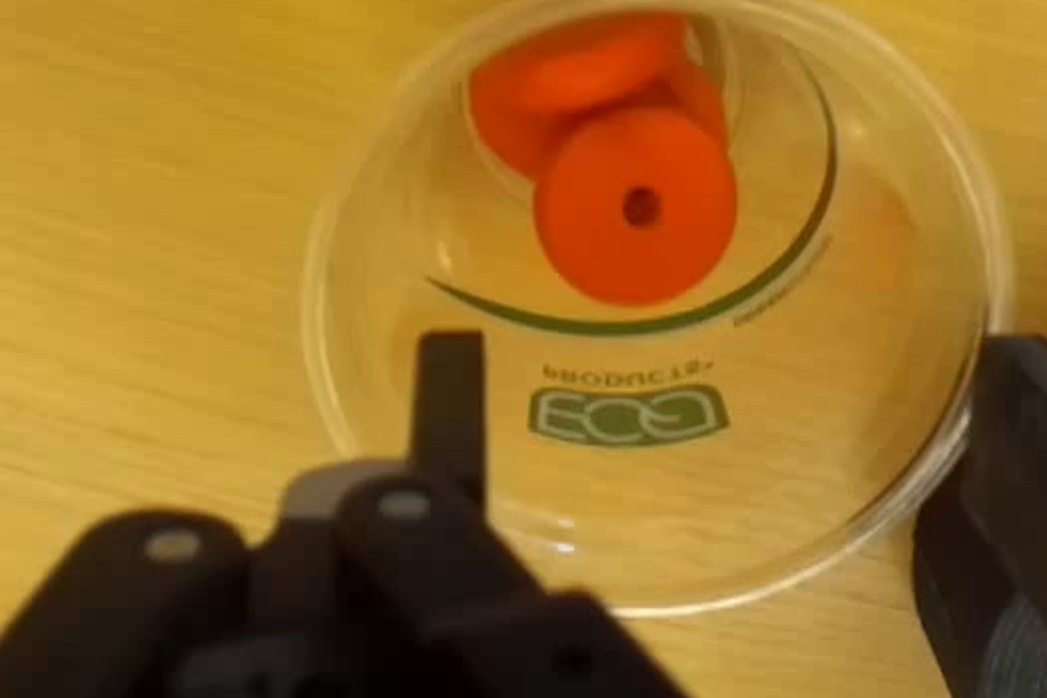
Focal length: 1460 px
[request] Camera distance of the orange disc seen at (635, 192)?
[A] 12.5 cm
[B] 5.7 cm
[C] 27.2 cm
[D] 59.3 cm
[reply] [C] 27.2 cm
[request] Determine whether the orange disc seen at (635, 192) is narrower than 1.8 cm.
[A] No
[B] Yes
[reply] [A] No
